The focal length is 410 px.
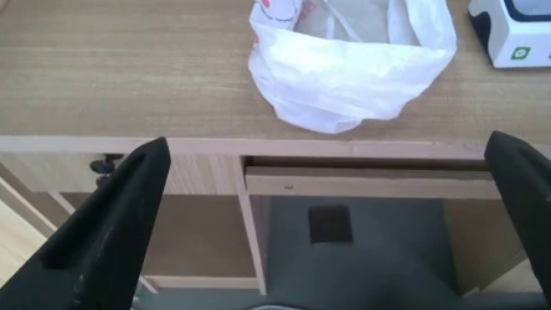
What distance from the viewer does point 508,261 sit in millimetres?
797

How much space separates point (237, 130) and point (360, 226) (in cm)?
79.0

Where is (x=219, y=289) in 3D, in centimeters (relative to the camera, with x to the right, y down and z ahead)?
(-14.3, 34.5, 104.9)

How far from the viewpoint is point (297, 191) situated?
54.6cm

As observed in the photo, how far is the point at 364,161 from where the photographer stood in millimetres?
519

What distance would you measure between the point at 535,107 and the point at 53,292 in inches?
19.68

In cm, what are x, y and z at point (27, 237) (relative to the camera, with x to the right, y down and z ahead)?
(-40.0, 13.4, 67.4)

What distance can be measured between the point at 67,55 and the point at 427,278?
952 mm

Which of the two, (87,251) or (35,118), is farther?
(35,118)

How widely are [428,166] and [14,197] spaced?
0.558m

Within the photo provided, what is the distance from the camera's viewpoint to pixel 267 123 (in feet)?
1.424

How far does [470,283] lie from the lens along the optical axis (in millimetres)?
965

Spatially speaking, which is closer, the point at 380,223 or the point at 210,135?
the point at 210,135

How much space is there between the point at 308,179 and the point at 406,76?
187 mm

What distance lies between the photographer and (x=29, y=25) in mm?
529

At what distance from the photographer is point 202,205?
1.065m

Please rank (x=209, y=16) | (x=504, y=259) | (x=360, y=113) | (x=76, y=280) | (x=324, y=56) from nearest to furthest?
(x=76, y=280) → (x=324, y=56) → (x=360, y=113) → (x=209, y=16) → (x=504, y=259)

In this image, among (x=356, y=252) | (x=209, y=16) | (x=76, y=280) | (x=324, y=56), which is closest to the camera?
(x=76, y=280)

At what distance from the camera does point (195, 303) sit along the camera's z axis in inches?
40.67

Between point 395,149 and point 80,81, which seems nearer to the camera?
point 395,149

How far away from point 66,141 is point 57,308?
1.322 feet

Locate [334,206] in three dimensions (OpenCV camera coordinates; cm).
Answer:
(16.7, 14.8, 116.1)

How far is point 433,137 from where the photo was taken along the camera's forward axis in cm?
42.3
